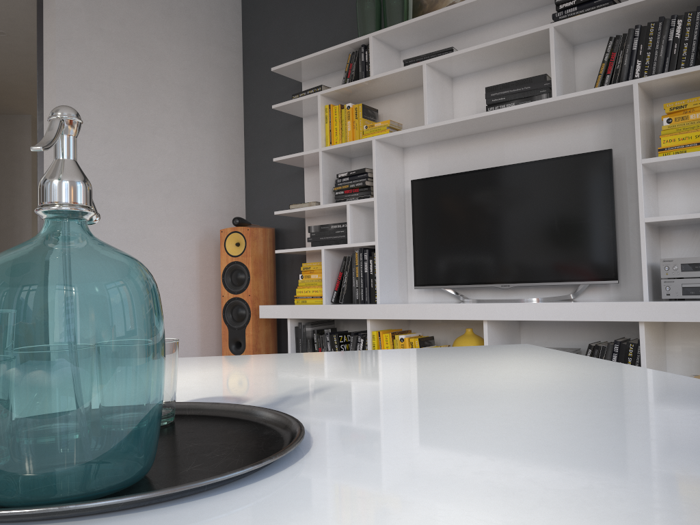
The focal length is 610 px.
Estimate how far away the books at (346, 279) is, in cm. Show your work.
Edge pixels: (348, 255), (346, 303)
True span: about 29.1 cm
Apparent span = sqrt((348 - 346)^2 + (303 - 255)^2) = 48 px
Depth = focal length * true span / apparent span = 610 * 29.1 / 48 = 369.8 cm
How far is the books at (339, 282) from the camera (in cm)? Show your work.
Edge pixels: (347, 256), (333, 303)
True span: about 30.4 cm
Apparent span = sqrt((347 - 333)^2 + (303 - 256)^2) = 49 px
Depth = focal length * true span / apparent span = 610 * 30.4 / 49 = 378.4 cm
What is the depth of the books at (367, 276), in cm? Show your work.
Edge pixels: (367, 248), (369, 303)
True span: about 33.2 cm
Apparent span = sqrt((369 - 367)^2 + (303 - 248)^2) = 55 px
Depth = focal length * true span / apparent span = 610 * 33.2 / 55 = 368.2 cm
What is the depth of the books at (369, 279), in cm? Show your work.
Edge pixels: (369, 249), (370, 303)
True span: about 32.6 cm
Apparent span = sqrt((370 - 369)^2 + (303 - 249)^2) = 54 px
Depth = focal length * true span / apparent span = 610 * 32.6 / 54 = 368.3 cm
